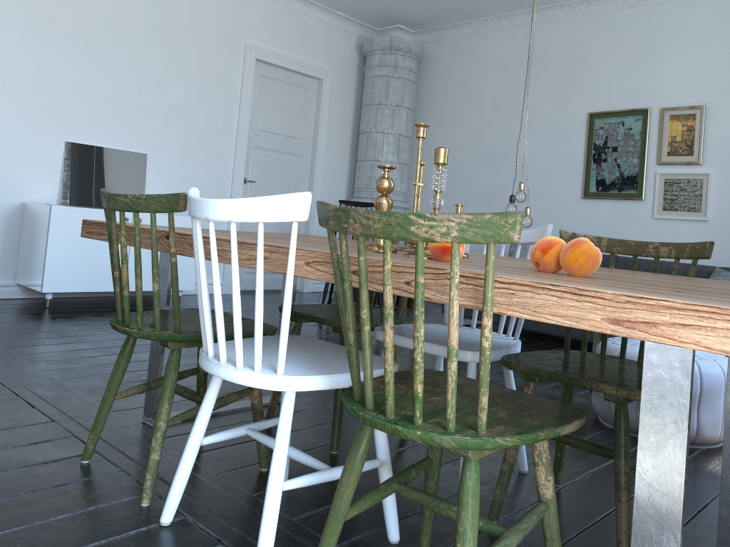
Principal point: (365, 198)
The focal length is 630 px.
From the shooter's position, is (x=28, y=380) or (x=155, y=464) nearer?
(x=155, y=464)

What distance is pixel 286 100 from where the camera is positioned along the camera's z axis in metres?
6.66

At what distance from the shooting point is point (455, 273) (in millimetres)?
1035

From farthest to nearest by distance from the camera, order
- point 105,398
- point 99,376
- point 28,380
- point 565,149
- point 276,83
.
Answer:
point 276,83
point 565,149
point 99,376
point 28,380
point 105,398

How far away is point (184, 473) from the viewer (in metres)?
1.56

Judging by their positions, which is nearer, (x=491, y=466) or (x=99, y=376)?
(x=491, y=466)

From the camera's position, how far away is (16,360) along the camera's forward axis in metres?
2.98

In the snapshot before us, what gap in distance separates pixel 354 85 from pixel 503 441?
6501mm

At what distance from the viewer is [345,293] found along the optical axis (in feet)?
3.97

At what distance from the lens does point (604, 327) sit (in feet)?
3.03

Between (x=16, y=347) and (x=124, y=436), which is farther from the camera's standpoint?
(x=16, y=347)

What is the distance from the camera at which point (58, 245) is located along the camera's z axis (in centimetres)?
443

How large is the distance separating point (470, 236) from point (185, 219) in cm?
445

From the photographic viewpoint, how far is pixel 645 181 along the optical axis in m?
5.50

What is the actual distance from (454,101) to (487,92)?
1.39 ft

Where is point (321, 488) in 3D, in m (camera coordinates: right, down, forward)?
(-0.13, 0.85, 1.85)

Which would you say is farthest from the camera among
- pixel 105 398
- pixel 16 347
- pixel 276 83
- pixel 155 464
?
pixel 276 83

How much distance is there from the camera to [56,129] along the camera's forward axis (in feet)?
16.2

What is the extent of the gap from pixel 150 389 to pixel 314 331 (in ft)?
8.25

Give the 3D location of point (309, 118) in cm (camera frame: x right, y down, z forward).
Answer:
(-61, -88, 691)

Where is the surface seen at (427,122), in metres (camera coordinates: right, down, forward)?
(0.72, -0.88, 7.24)

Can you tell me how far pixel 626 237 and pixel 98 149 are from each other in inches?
181

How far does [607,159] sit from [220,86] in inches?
145
